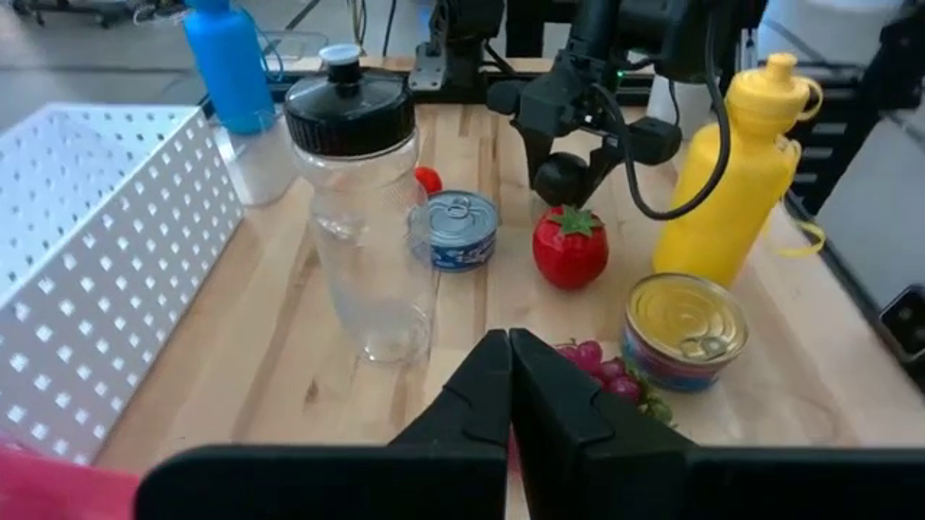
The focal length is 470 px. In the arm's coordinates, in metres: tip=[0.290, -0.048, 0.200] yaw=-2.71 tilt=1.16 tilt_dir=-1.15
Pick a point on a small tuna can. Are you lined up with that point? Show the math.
Small tuna can: pixel (685, 334)
Where the gripper would land if it went straight down: below the image
Gap right in the image ≈ 0.149 m
Gap up in the image ≈ 0.141 m
Image right, in the arm's axes = (cos(yaw), sin(yaw)) = (cos(-2.71), sin(-2.71)) = (-0.908, -0.418)
Image up, in the arm's axes = (-sin(yaw), cos(yaw)) = (0.418, -0.908)
Move = gap right * image right + gap up * image up = 0.149 * (-0.908, -0.418) + 0.141 * (0.418, -0.908) = (-0.076, -0.190) m
Goal = tip + move = (0.290, -0.048) + (-0.076, -0.190) = (0.214, -0.238) m
Length of the move = sqrt((-0.076)^2 + (-0.190)^2) = 0.205 m
Lined up (within 0.02 m)? 0.205 >= 0.02, so no
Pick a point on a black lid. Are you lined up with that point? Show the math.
Black lid: pixel (349, 103)
Where the gripper would land if it went straight down: below the image
Gap right in the image ≈ -0.067 m
Gap up in the image ≈ 0.152 m
Image right, in the arm's axes = (cos(yaw), sin(yaw)) = (cos(-2.71), sin(-2.71)) = (-0.908, -0.418)
Image up, in the arm's axes = (-sin(yaw), cos(yaw)) = (0.418, -0.908)
Move = gap right * image right + gap up * image up = -0.067 * (-0.908, -0.418) + 0.152 * (0.418, -0.908) = (0.124, -0.110) m
Goal = tip + move = (0.290, -0.048) + (0.124, -0.110) = (0.414, -0.158) m
Length of the move = sqrt(0.124^2 + (-0.110)^2) = 0.166 m
Lined up (within 0.02 m)? 0.166 >= 0.02, so no
